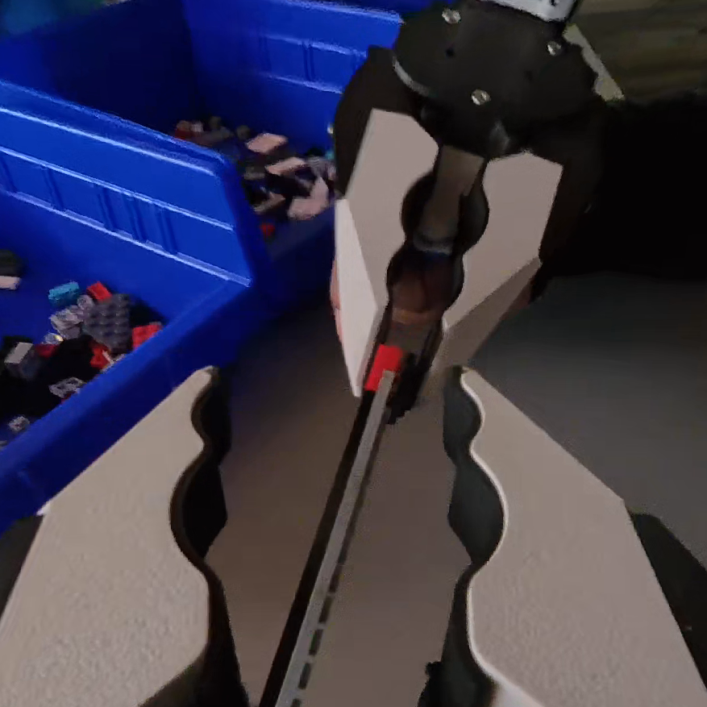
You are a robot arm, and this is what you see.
* **farthest of pixel column 409, row 562 and pixel column 15, row 308:** pixel column 15, row 308
* **pixel column 49, row 575 z distance from camera (cm):** 8
* **pixel column 15, row 308 / pixel column 409, row 562 distance (cm):** 30
* **pixel column 230, row 332 depth value (cm):** 32
* **depth to pixel column 90, row 588 (cm):** 8
* **depth reading for pixel column 525, row 397 (cm):** 33
* **camera-to-pixel column 143, row 564 distance (cm):** 8
